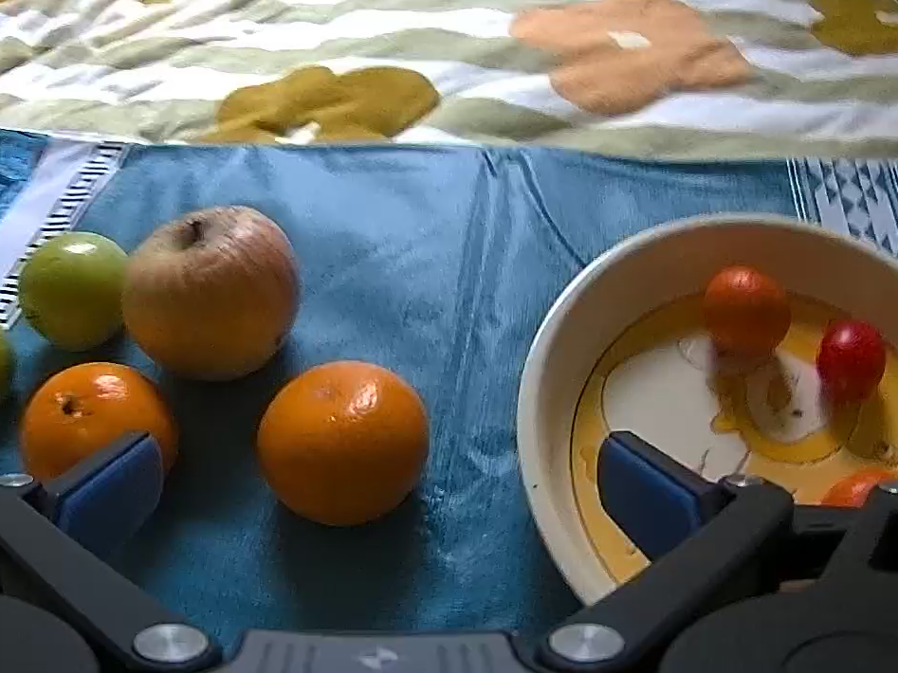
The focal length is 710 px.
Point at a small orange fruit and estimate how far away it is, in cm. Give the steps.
Pixel: (342, 443)
Opposite edges: (306, 516), (380, 367)
Size in pixels = √((380 - 306)² + (516 - 367)²) = 166 px
Real size ≈ 5.7 cm
Distance = focal length × real size / size in pixels = 710 × 5.7 / 166 = 24.4 cm
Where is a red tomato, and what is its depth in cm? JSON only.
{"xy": [852, 357], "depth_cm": 22.6}
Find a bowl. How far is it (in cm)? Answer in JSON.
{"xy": [658, 267], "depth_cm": 27.7}
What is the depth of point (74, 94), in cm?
92.5
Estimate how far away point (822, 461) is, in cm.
22.3
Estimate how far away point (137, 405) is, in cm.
24.4
